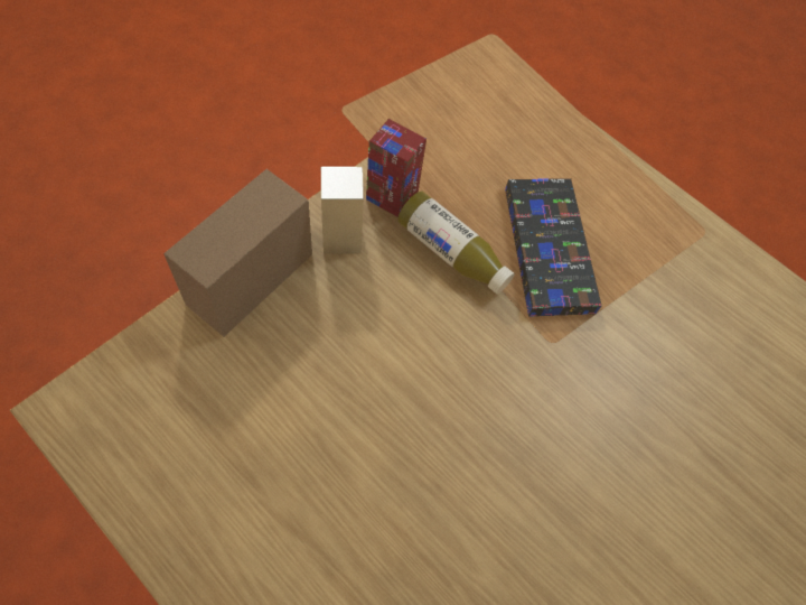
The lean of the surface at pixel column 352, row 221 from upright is 0°.
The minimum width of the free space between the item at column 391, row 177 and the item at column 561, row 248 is 4.4 inches.
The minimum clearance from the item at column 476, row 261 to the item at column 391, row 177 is 0.3 inches.
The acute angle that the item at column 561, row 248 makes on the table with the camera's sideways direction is 85°.
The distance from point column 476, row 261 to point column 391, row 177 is 5.3 inches.
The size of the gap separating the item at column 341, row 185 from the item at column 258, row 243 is 0.5 inches.
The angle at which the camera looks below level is 62°.
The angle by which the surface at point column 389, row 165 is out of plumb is 0°.
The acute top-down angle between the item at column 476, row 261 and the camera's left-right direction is 43°.
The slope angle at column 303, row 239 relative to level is 90°.
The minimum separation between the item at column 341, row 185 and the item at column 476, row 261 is 1.7 inches.
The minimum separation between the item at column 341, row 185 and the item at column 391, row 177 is 1.3 inches.
